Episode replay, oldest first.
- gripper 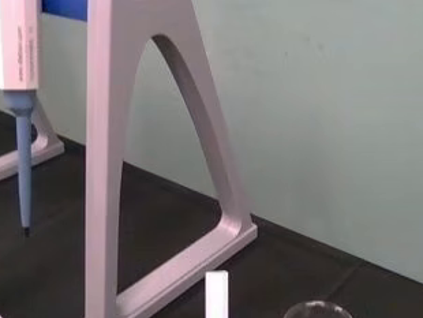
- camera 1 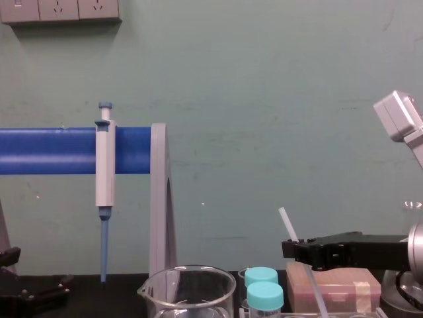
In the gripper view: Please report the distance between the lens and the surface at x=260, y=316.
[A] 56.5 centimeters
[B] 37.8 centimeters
[B] 37.8 centimeters
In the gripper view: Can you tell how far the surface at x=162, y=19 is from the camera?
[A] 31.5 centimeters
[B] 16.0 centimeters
[A] 31.5 centimeters
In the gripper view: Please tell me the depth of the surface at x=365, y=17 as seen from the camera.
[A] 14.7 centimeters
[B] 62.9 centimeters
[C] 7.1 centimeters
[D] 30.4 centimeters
[B] 62.9 centimeters
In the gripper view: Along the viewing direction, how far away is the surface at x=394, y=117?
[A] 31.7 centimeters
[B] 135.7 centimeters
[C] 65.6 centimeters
[C] 65.6 centimeters
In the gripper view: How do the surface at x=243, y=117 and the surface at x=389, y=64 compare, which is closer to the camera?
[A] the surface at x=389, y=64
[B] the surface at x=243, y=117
[A] the surface at x=389, y=64
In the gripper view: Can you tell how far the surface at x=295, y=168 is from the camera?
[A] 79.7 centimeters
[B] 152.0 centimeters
[A] 79.7 centimeters
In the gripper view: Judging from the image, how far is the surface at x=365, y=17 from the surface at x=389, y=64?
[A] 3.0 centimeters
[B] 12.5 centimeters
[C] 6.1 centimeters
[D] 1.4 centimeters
[C] 6.1 centimeters
